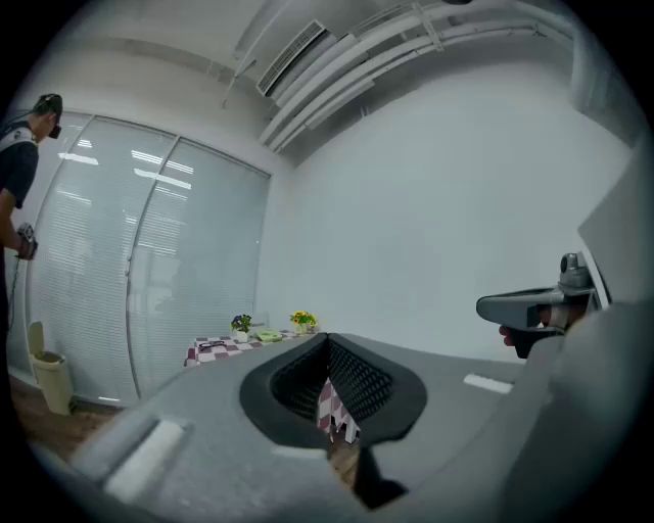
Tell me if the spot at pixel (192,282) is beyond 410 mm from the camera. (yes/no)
Yes.
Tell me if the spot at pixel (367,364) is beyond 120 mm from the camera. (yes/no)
No.
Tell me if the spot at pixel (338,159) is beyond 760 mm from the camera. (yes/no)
Yes.
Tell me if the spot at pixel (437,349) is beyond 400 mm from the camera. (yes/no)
Yes.
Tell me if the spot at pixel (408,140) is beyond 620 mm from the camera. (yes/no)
Yes.
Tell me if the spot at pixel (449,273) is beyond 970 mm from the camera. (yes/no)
No.
